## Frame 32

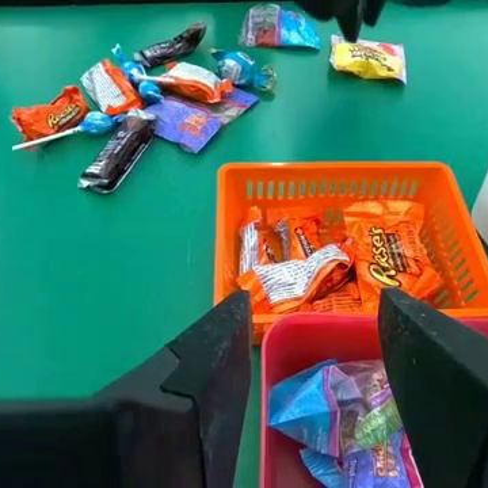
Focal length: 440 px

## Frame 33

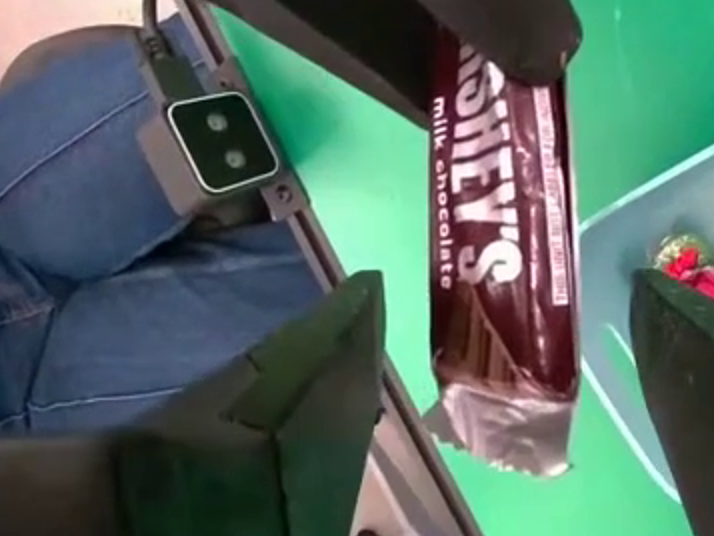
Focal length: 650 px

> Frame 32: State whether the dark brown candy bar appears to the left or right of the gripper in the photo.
left
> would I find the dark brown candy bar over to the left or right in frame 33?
right
